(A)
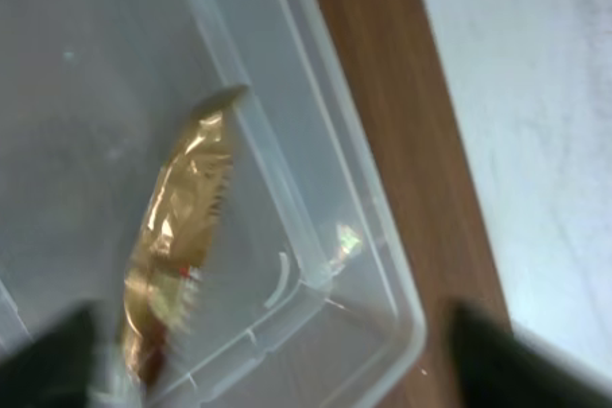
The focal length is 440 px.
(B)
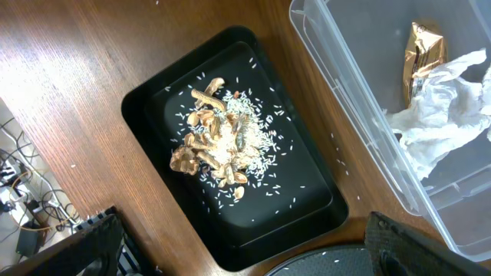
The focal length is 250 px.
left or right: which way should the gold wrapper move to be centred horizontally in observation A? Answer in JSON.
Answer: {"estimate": "right"}
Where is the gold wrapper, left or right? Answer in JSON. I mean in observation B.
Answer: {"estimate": "right"}
